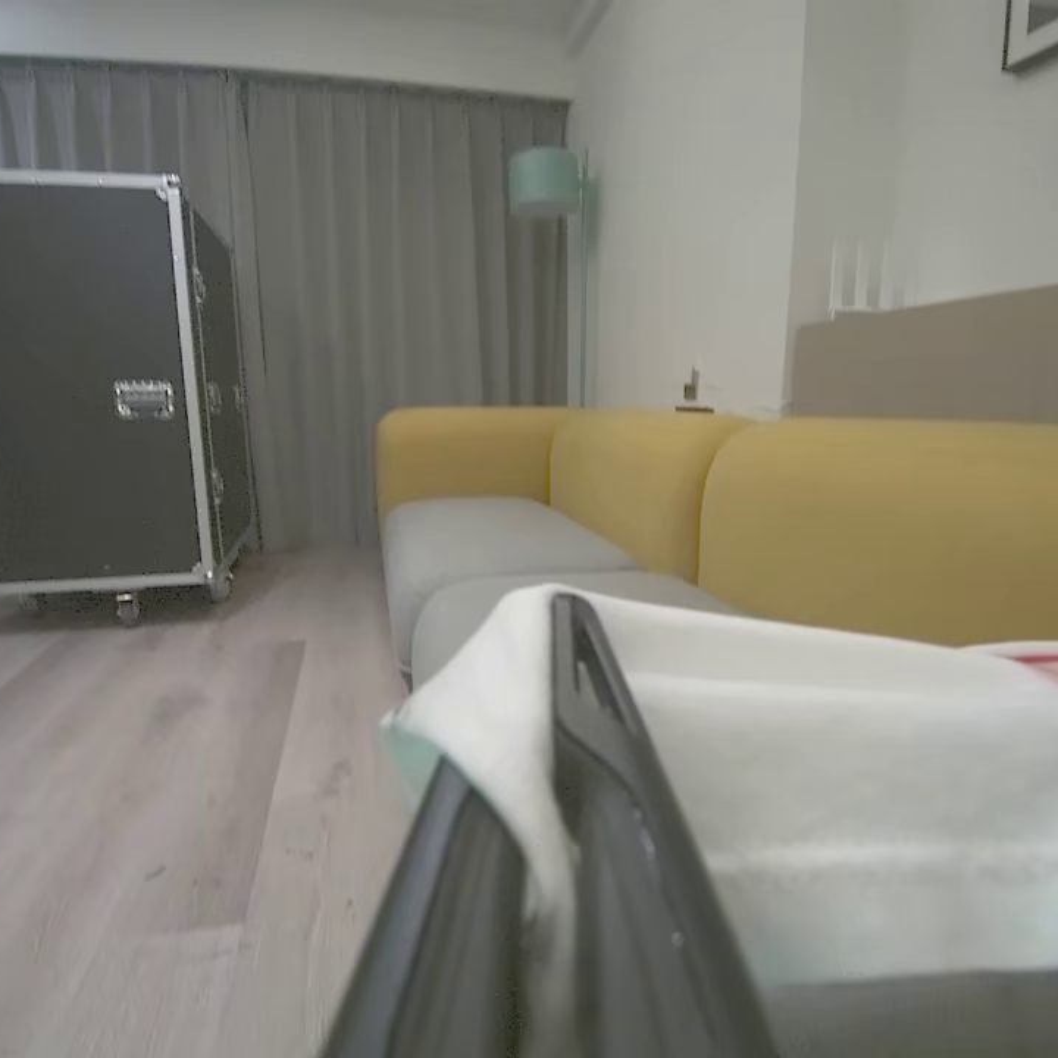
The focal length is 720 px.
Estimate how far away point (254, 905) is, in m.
1.007
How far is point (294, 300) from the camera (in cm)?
311.2
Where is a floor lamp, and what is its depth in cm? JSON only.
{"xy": [542, 182], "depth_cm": 274.6}
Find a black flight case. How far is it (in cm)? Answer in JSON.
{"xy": [59, 384], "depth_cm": 198.0}
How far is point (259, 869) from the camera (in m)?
1.083
